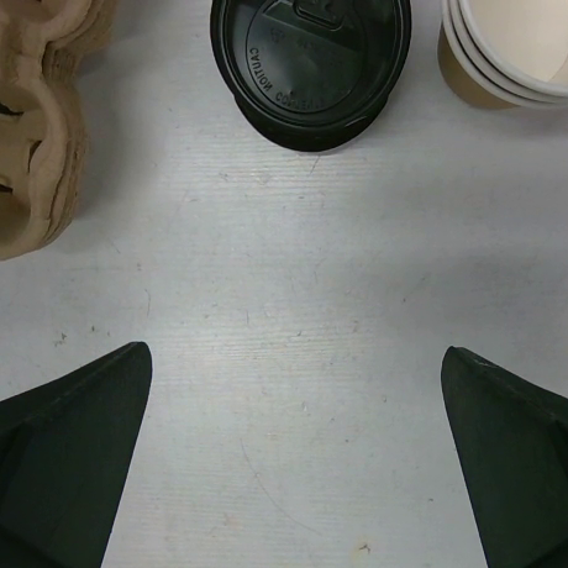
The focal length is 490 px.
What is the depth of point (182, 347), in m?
0.33
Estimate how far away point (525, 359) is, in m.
0.31
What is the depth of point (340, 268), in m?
0.31
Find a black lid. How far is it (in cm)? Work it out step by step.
Position in the image: (310, 68)
Edge pixels: (222, 75), (398, 75)
Span in pixels = 398 − 222 = 176 px
Physical span ≈ 8.4 cm
Depth = focal length × physical span / span in pixels = 490 × 8.4 / 176 = 23.4 cm
